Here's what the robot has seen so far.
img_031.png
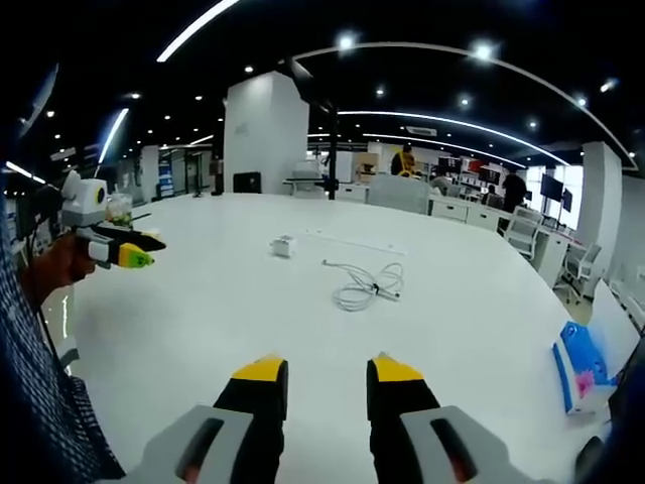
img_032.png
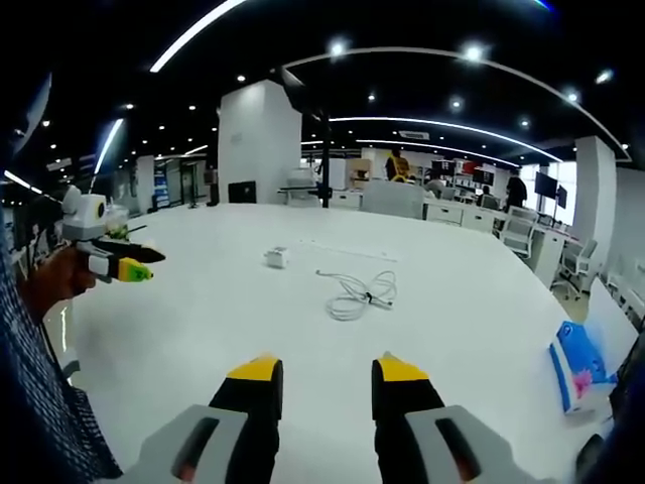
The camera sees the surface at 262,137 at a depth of 8.1 feet.
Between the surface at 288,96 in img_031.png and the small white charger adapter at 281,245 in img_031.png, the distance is 10.3 feet.
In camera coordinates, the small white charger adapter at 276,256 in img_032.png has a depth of 1.4 feet.
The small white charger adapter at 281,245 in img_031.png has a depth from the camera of 1.3 feet.
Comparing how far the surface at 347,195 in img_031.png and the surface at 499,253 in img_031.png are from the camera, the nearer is the surface at 499,253 in img_031.png.
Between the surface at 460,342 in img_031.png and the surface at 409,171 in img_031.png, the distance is 9.8 feet.
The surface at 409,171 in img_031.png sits 8.8 feet from the camera.
